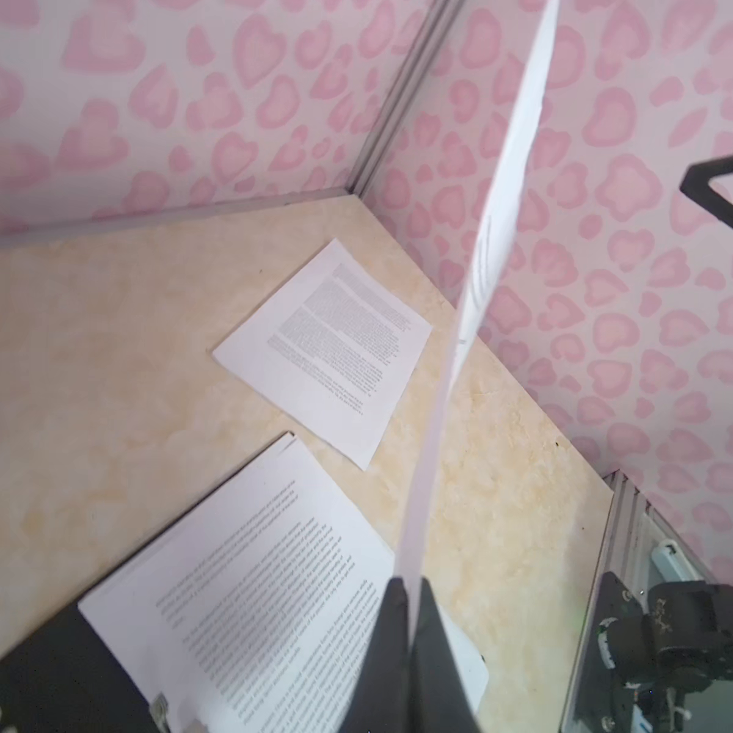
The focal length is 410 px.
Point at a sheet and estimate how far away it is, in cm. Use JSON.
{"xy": [328, 347], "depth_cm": 54.5}
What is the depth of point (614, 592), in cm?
57.6
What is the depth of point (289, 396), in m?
0.471
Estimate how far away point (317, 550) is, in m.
0.392
